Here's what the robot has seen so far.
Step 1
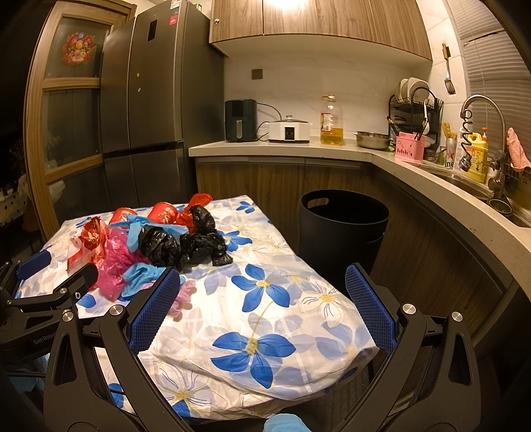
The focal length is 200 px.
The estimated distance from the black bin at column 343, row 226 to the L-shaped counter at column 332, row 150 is 0.670 meters.
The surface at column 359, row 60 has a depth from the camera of 1.100 meters.
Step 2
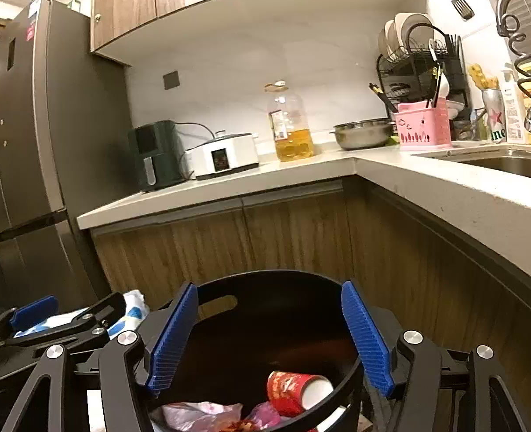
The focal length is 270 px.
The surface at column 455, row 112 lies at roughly 0.737 meters from the camera.
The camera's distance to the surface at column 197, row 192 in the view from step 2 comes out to 0.768 meters.
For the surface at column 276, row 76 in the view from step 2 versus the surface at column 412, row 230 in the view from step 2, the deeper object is the surface at column 276, row 76 in the view from step 2.
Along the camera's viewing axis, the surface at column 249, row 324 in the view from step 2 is 0.334 meters out.
